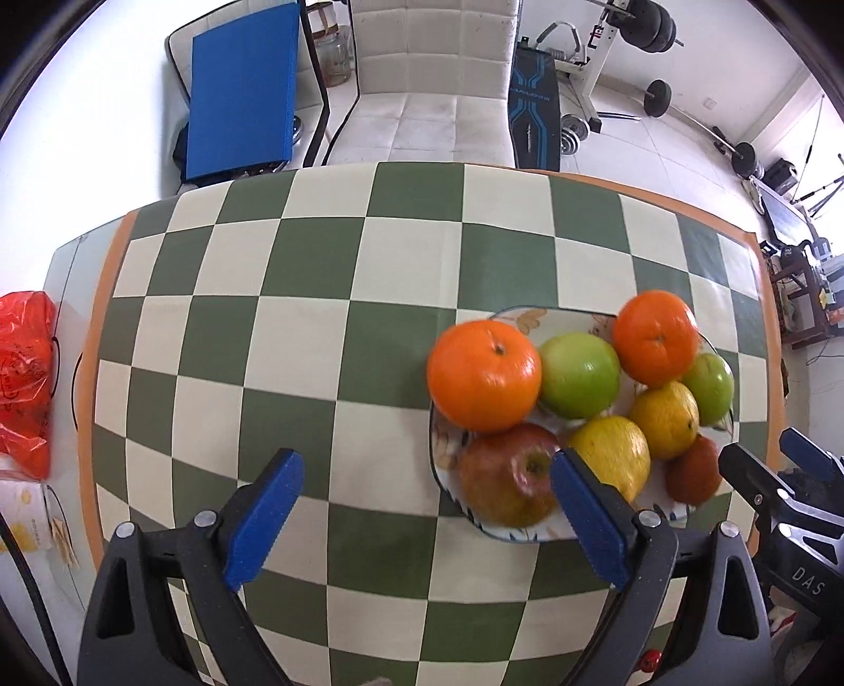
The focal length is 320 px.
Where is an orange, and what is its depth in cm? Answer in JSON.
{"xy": [485, 368], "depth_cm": 15.3}
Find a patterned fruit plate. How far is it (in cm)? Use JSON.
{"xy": [540, 325], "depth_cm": 21.1}
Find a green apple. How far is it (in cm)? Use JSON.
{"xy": [581, 370], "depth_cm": 16.9}
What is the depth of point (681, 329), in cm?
15.4
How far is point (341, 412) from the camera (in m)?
0.223
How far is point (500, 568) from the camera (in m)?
0.203
